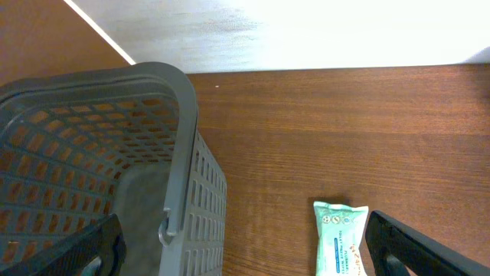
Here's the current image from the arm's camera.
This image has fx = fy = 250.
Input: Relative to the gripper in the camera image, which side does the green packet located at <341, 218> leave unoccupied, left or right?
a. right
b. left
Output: b
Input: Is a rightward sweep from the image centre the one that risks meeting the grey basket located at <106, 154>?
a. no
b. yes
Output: a
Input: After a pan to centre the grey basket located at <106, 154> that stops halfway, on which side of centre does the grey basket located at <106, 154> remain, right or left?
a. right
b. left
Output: b
